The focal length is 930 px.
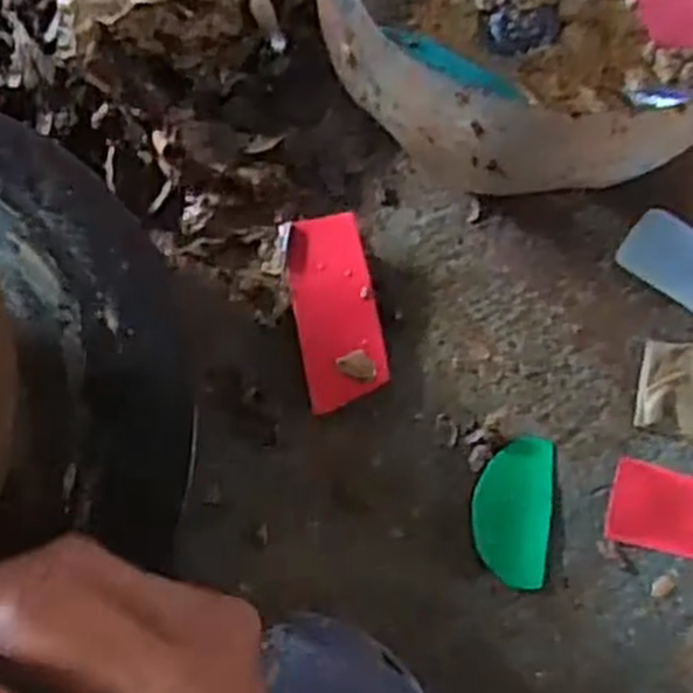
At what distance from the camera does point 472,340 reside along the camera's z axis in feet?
1.832

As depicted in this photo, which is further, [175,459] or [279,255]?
[279,255]

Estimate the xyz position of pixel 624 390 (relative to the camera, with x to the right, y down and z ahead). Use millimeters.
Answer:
(162, 26, 557)

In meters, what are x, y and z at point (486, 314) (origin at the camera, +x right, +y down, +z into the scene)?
(0.083, -0.018, 0.563)

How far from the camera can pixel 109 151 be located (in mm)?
554

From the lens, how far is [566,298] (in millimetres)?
566

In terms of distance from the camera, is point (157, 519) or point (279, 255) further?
point (279, 255)

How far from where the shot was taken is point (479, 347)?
1.829 ft

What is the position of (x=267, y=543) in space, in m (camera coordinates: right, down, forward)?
(-0.046, 0.114, 0.532)

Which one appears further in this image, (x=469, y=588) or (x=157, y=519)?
(x=469, y=588)

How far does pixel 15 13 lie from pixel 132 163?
0.108 metres

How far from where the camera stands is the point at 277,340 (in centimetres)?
55.6

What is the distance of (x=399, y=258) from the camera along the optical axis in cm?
56.7

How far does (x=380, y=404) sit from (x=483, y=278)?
0.098 m

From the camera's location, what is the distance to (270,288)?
21.96 inches

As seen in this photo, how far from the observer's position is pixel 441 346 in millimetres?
557

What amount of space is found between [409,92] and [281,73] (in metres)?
0.120

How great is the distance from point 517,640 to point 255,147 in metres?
0.320

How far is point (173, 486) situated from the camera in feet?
1.463

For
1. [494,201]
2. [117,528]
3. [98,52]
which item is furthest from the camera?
[494,201]

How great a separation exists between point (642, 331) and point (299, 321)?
20.1 centimetres

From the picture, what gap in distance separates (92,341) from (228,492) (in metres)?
0.131

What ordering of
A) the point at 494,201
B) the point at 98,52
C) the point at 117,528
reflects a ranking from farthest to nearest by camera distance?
the point at 494,201
the point at 98,52
the point at 117,528
